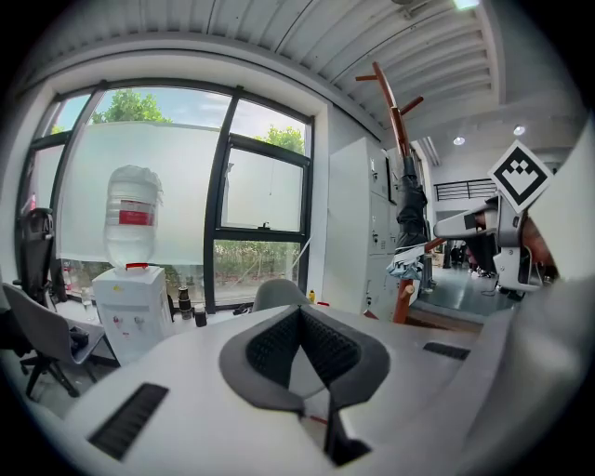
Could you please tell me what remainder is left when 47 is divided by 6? The remainder is 5, because 6 times 7 is 42 and 47 minus 42 is 5.
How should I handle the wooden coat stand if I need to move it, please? Take off anything hanging on it first, then hold it by the main pole and keep it upright so it doesn't tip over.
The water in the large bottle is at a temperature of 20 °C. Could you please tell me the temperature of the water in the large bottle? 20 °C
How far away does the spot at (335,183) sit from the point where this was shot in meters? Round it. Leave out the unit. 1.17
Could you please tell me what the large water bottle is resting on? The large water bottle is on top of a white water dispenser.
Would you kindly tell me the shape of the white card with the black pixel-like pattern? The card is square, and it is turned so that it looks like a diamond.
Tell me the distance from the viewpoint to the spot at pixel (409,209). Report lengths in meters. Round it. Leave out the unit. 0.23
